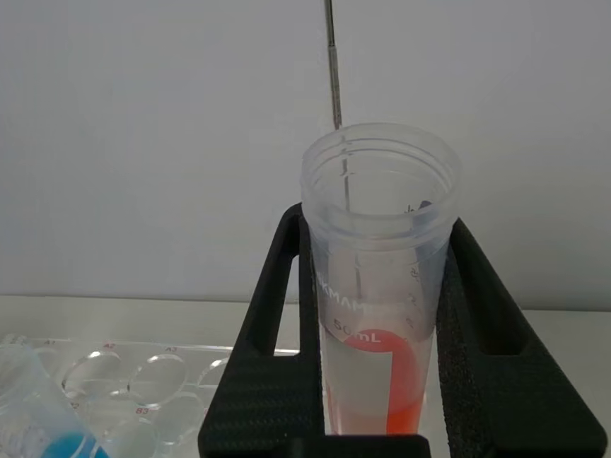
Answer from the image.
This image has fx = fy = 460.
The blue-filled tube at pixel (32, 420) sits 20.4cm from the camera.
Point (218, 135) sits 29.5cm from the camera.
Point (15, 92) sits 29.9cm from the camera.
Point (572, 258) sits 31.1cm from the camera.
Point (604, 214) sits 28.5cm from the camera.
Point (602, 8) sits 21.2cm from the camera.
